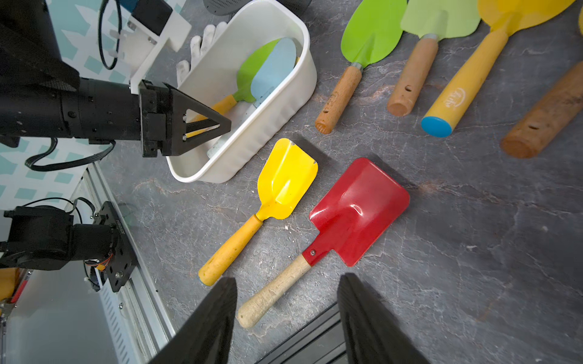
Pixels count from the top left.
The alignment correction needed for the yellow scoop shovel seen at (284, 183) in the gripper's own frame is 5 mm left and 37 mm down.
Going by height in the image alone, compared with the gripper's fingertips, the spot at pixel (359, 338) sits lower.
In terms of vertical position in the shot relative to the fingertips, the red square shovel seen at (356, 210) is further up.
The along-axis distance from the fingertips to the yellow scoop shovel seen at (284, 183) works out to 169 mm.
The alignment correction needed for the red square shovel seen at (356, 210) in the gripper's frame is 72 mm right and 40 mm down.
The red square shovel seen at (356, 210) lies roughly 143 mm from the fingertips.
